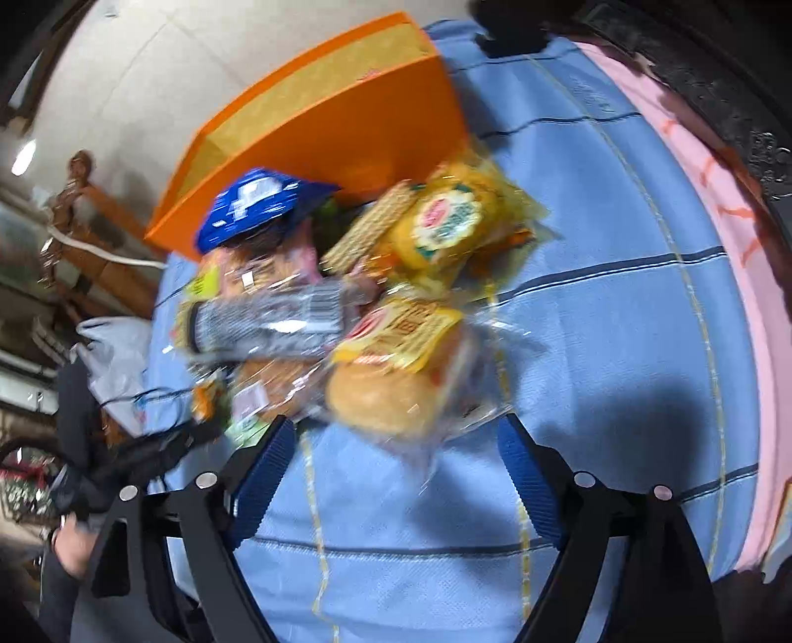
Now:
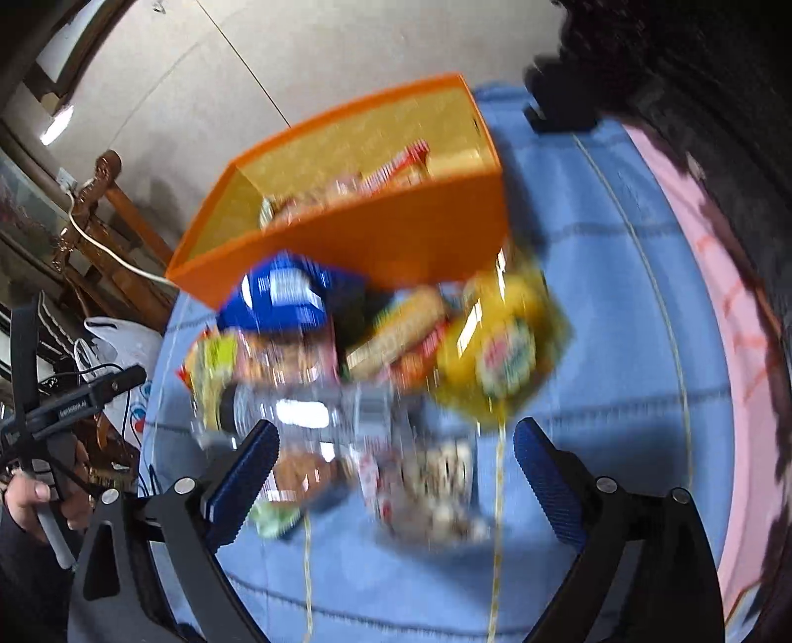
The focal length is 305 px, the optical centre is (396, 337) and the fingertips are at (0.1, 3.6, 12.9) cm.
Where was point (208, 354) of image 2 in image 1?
[193, 293]
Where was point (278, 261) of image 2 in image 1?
[247, 177]
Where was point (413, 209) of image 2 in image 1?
[365, 107]
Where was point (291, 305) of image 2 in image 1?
[262, 205]
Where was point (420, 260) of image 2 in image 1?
[385, 163]
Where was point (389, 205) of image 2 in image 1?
[342, 106]
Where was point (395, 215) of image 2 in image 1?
[350, 115]
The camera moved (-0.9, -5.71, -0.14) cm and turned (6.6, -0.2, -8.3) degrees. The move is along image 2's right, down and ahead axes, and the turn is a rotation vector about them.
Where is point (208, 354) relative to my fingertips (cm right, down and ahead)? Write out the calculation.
Same point in image 1: (193, 293)
Lens distortion: too large to triangulate
Depth ≈ 24.7 cm
Right of the camera ≈ -17.7 cm
Down from the camera ≈ 1.6 cm
Offset = (right, down, depth) - fingertips = (-17.7, 1.6, 24.7) - (0.1, 3.6, 12.9) = (-17.8, -2.0, 11.8) cm
Between the fingers? no
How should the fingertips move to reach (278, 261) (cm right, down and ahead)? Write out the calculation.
Same point in image 1: (247, 177)
Lens distortion: too large to triangulate
Depth ≈ 19.0 cm
Right of the camera ≈ -8.0 cm
Down from the camera ≈ -5.1 cm
Offset = (right, down, depth) - fingertips = (-8.0, -5.1, 19.0) - (0.1, 3.6, 12.9) = (-8.1, -8.7, 6.1) cm
Between the fingers? no
